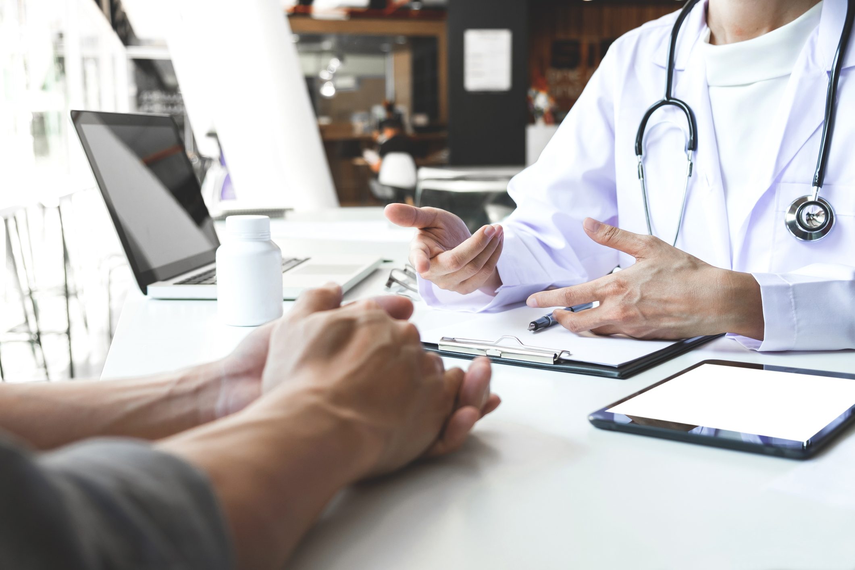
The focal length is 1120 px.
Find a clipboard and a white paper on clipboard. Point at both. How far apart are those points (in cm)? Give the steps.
Clipboard: at (553, 355), depth ≈ 92.6 cm
White paper on clipboard: at (542, 338), depth ≈ 101.4 cm
Gap across the image ≈ 1.1 cm
Depth gap = 101.4 - 92.6 = 8.8 cm
Distance = √(gap across the image² + depth gap²) = √(1.1² + 8.8²) = 8.9 cm
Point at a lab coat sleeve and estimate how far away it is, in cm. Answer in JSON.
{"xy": [557, 206], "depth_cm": 137.9}
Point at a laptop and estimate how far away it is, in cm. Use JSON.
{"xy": [176, 211], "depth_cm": 138.0}
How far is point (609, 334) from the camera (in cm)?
102.9
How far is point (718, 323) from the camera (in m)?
1.009
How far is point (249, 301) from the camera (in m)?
1.072
